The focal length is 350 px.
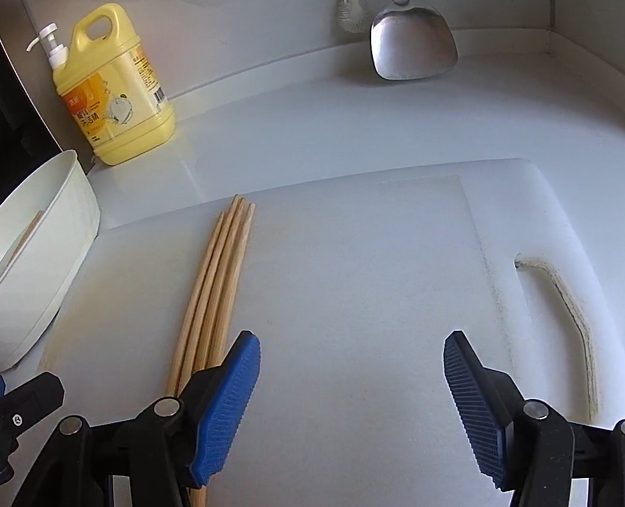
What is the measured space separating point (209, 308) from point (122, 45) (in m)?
0.363

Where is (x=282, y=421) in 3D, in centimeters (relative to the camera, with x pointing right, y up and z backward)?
(-1.5, -7.5, -14.5)

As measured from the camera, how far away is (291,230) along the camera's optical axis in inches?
8.82

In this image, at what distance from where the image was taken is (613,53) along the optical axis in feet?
0.736

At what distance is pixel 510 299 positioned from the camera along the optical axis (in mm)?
149

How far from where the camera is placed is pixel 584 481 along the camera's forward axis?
3.33 inches

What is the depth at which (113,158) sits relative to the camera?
1.443ft

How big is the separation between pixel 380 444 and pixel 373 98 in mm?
329

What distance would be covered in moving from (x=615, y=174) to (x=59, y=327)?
46.9 cm

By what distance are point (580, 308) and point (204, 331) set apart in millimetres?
196

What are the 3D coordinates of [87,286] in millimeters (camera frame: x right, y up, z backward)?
(-198, -27, -261)

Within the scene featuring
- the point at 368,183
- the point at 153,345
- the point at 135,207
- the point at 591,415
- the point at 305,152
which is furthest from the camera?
the point at 135,207

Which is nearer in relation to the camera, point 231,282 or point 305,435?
point 305,435

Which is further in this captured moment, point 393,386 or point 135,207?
point 135,207

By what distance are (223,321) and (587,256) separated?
20.3 centimetres

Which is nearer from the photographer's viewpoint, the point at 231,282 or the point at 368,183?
the point at 231,282

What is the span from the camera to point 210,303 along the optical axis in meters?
0.194

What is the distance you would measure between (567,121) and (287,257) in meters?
0.276

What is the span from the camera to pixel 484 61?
0.356 meters

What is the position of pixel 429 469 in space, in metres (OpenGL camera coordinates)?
(0.044, -0.085, -0.113)

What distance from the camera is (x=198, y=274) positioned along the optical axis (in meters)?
0.213

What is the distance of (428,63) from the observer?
32.9cm

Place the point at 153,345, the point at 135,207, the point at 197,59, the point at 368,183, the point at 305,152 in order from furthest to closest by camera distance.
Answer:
the point at 197,59 > the point at 135,207 > the point at 305,152 > the point at 368,183 > the point at 153,345
